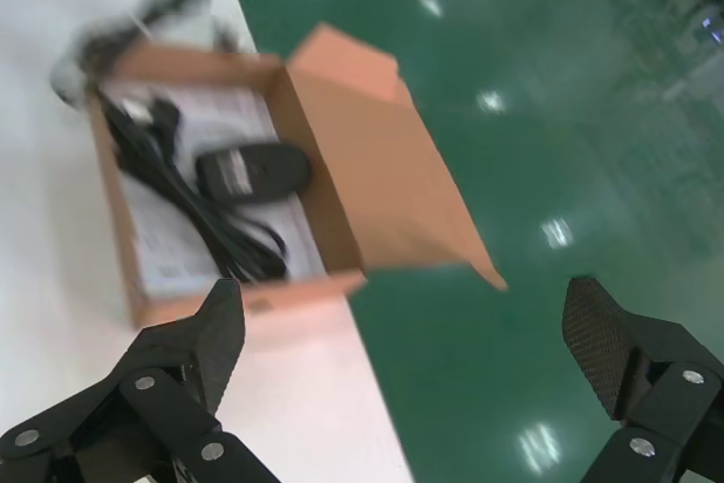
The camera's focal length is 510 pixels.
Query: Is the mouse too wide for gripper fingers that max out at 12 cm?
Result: no
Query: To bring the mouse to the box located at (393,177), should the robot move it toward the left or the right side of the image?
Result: right
